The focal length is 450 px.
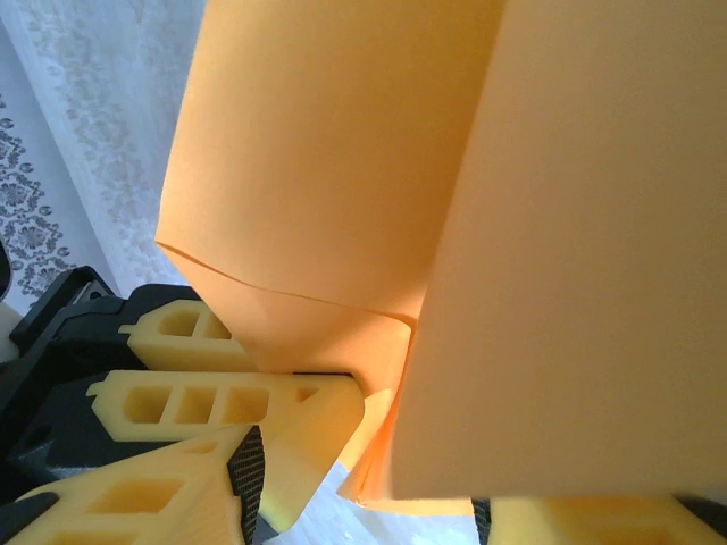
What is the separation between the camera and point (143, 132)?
0.243 m

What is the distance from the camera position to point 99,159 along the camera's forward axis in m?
0.380

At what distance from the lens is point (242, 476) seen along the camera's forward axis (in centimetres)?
8.0

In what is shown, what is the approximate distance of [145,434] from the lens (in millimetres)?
99

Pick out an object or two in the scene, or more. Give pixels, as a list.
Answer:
- paper (342, 170)

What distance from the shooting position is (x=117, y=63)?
0.233 metres

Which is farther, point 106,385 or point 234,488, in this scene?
point 106,385

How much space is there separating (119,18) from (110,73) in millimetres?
54

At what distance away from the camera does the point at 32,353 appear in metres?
0.118

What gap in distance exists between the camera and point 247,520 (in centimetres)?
8.3

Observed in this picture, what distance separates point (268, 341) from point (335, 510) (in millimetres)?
148

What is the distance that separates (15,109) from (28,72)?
73 millimetres

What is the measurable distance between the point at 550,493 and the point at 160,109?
8.48 inches

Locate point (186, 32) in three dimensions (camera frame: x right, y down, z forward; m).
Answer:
(-0.062, -0.086, 0.155)

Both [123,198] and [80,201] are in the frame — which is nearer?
[123,198]

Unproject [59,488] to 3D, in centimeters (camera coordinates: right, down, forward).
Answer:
(-4.5, 3.1, 6.5)

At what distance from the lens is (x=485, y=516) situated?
8.2 centimetres

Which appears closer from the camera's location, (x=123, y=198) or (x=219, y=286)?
(x=219, y=286)
